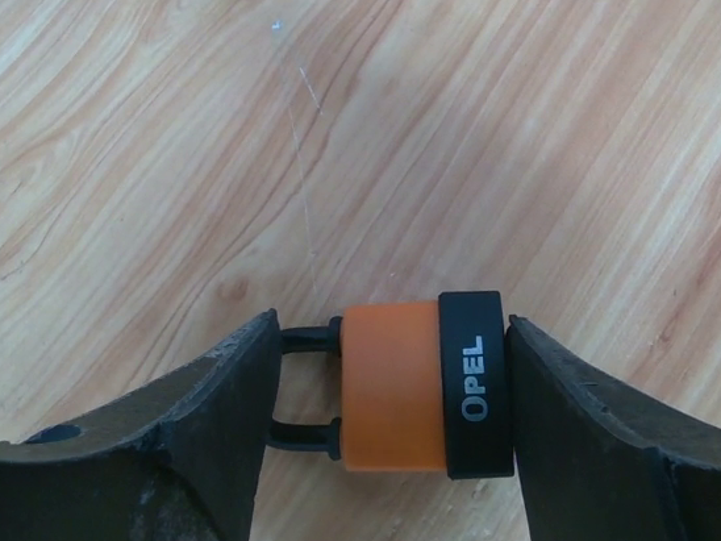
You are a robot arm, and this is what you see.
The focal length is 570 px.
my fingertips and the orange padlock located at [394, 394]: how far apart? (in centimetres) Number only.
1.8

